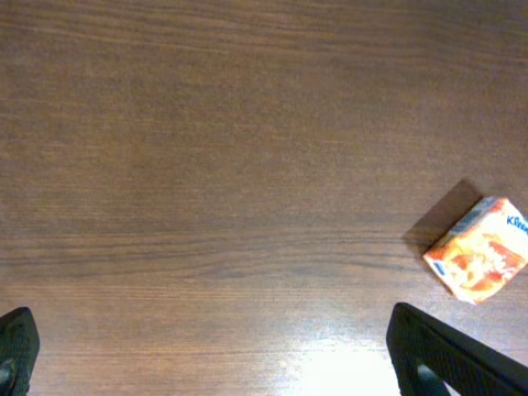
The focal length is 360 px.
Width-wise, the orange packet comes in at 8 centimeters.
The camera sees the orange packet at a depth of 27 centimeters.
